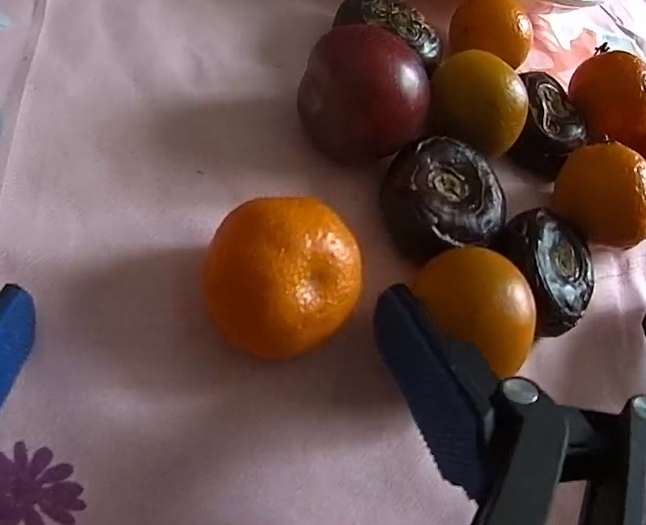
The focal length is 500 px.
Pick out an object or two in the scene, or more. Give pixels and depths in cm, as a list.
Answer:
- tangerine [283,276]: 10.3 cm

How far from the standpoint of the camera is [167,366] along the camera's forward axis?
0.379 ft

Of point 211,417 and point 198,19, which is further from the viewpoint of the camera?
point 198,19

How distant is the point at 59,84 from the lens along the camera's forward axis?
13.3cm

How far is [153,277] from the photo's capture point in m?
0.122

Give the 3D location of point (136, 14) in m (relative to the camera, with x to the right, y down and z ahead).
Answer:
(-0.065, -0.088, 0.152)

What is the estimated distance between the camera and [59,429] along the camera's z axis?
0.331 ft

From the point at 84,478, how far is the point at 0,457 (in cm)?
2.1

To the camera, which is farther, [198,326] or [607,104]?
[607,104]

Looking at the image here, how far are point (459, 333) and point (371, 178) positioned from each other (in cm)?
6.1

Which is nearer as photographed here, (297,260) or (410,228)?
(297,260)

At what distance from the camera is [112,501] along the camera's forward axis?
0.098 m

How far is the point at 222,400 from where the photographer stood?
11.6cm

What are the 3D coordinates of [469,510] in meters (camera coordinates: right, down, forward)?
(0.043, 0.069, 0.122)

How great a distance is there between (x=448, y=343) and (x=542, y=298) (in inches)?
2.03

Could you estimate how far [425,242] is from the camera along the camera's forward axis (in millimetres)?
136

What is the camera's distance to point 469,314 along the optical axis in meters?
0.113

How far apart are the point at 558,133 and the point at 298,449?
0.455 feet
